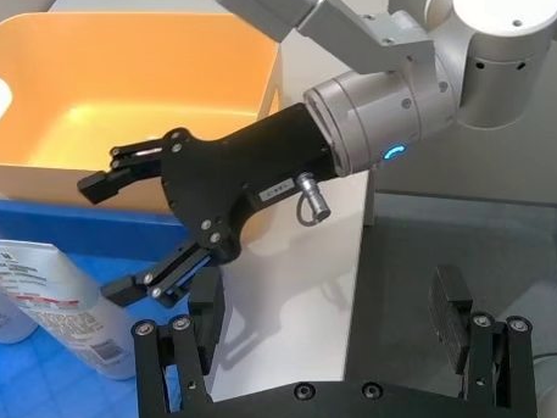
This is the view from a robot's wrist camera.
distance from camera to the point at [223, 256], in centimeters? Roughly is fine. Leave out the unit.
25
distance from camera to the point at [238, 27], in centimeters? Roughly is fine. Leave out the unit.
42
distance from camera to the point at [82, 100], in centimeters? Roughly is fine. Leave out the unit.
52
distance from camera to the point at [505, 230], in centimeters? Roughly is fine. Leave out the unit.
135
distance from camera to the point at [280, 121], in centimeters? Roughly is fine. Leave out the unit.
28
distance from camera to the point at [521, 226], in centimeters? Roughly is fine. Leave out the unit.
135
